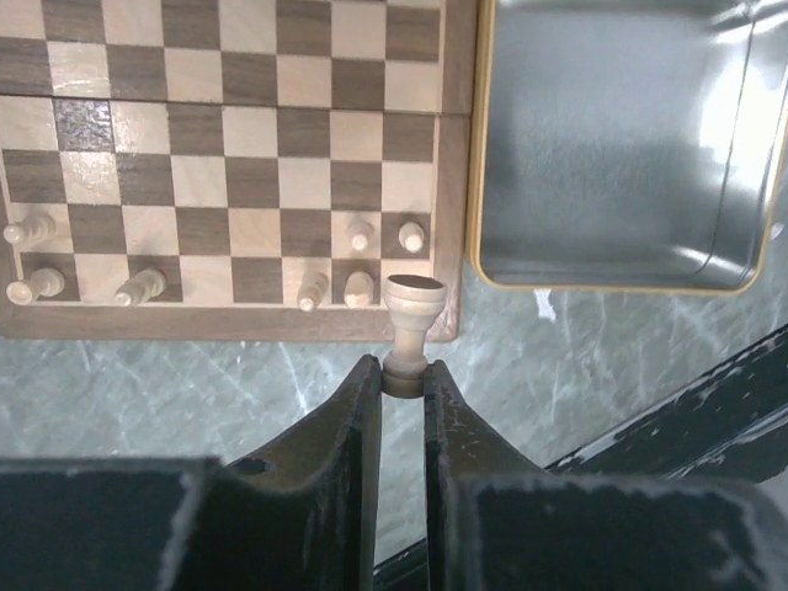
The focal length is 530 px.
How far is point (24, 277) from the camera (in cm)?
31.7
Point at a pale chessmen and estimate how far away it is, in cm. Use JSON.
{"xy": [44, 283], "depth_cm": 30.8}
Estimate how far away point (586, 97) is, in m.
0.342
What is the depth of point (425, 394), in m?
0.108
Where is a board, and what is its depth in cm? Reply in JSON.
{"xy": [211, 128], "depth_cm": 30.5}
